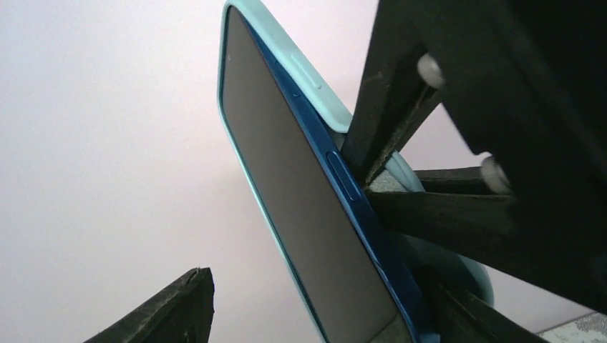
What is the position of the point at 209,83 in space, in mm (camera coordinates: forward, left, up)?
(345, 106, 97)

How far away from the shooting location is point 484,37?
39 mm

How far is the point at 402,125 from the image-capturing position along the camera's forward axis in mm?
75

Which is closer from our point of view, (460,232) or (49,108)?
(460,232)

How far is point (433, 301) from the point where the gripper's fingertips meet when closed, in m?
0.04

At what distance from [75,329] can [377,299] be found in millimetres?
448

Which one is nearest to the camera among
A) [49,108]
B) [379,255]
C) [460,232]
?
[460,232]

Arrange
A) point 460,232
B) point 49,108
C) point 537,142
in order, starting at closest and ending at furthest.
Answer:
1. point 537,142
2. point 460,232
3. point 49,108

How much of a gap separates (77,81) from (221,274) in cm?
27.2

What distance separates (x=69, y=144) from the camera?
1.128 ft

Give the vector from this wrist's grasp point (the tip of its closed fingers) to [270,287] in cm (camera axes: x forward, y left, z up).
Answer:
(30.0, 4.6, -11.5)

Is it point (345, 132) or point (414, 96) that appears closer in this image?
point (414, 96)

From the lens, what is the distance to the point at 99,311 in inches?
14.90

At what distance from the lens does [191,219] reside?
0.37 meters

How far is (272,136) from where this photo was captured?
0.425 feet

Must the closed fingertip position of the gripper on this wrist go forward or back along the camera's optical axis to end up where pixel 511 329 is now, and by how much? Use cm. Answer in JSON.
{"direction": "back", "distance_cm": 3.9}

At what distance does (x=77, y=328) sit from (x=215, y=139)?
293mm

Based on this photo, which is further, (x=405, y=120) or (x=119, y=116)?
(x=119, y=116)

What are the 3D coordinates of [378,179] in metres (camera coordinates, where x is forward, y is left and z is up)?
(0.094, -0.022, -0.003)

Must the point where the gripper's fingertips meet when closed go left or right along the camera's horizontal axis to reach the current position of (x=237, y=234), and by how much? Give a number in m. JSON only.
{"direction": "left", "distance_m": 0.084}

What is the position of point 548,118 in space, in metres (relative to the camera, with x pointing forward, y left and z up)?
(0.036, -0.029, 0.006)

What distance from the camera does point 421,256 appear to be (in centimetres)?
9.0

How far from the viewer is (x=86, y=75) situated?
0.33 meters

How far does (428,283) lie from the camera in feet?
0.26

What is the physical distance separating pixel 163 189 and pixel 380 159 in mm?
330

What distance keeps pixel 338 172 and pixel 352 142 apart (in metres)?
0.01

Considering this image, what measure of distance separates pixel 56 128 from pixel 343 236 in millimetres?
380
